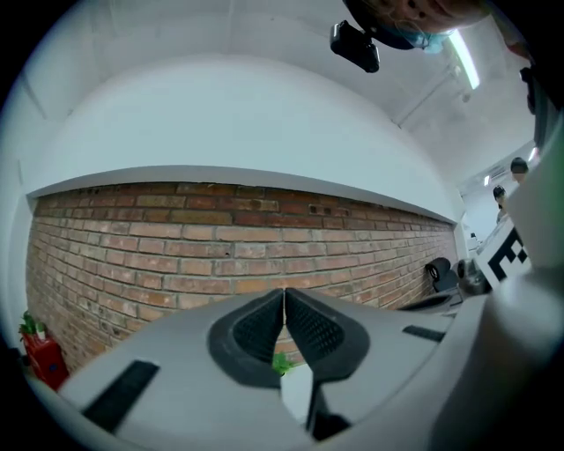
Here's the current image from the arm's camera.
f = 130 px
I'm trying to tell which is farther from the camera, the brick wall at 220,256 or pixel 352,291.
pixel 352,291
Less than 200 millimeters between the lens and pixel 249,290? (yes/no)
no
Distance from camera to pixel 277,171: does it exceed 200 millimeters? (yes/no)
yes
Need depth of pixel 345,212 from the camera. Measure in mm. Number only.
603
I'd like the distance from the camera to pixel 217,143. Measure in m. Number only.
0.363
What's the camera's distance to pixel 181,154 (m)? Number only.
0.320
